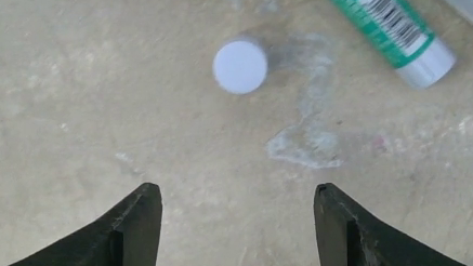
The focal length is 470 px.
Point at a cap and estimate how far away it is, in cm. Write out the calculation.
Location: (241, 62)
Edge pixels: (215, 79), (266, 54)
Size in pixels = √((266 - 215)² + (79 - 54)²) = 57 px
Actual size ≈ 2.1 cm
Distance from the camera = focal length × actual size / size in pixels = 470 × 2.1 / 57 = 17.3 cm
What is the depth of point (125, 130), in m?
0.205
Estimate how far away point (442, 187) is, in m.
0.207
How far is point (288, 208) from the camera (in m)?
0.214
